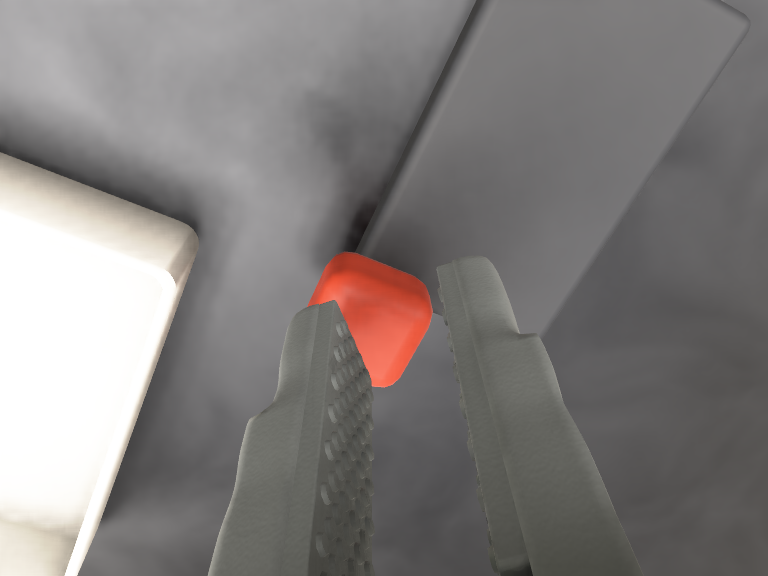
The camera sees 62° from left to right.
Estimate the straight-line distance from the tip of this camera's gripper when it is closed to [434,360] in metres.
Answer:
0.061

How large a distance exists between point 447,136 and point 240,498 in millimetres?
102

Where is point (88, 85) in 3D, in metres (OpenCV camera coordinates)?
(-0.073, -0.050, 0.159)

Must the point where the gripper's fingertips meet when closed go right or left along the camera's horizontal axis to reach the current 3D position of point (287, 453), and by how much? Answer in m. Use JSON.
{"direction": "left", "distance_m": 0.017}

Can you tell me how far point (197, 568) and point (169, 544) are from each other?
0.016 metres

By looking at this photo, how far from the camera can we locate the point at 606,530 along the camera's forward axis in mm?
63

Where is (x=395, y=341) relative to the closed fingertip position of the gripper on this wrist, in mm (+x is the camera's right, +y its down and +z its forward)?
(-1, 12, 7)

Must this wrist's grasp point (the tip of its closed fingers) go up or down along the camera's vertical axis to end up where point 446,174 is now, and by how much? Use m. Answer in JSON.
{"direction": "up", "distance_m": 0.029}

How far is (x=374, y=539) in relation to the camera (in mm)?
239

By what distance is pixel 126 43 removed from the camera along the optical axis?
15.5cm

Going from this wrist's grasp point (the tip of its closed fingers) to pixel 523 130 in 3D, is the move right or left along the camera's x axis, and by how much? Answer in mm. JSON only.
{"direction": "right", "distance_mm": 30}

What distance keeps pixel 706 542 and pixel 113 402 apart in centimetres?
22.3

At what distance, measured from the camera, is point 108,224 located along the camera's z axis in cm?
15.6

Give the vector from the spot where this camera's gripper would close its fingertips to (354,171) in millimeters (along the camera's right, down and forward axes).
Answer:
(-11, -32, 26)

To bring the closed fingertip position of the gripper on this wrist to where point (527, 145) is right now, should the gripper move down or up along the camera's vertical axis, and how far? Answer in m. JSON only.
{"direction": "up", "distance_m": 0.036}

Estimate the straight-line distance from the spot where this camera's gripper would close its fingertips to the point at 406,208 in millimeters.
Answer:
28

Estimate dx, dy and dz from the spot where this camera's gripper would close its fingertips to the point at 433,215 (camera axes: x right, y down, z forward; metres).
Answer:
(0.009, -0.020, 0.020)

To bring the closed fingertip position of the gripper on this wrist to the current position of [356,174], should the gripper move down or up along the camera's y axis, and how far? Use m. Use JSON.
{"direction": "up", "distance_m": 0.031}

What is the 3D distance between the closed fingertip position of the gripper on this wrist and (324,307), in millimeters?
25

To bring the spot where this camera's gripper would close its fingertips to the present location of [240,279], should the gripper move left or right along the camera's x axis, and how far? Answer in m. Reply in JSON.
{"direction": "left", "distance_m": 0.045}
